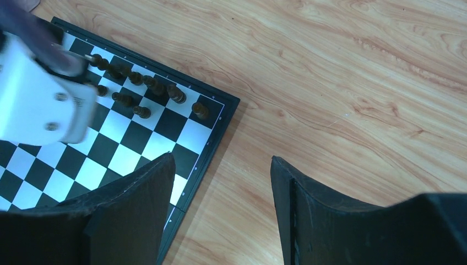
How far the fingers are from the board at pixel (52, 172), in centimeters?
Approximately 30.1cm.

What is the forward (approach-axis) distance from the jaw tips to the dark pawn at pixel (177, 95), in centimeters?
13.5cm along the approach axis.

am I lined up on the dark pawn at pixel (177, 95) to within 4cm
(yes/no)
No.

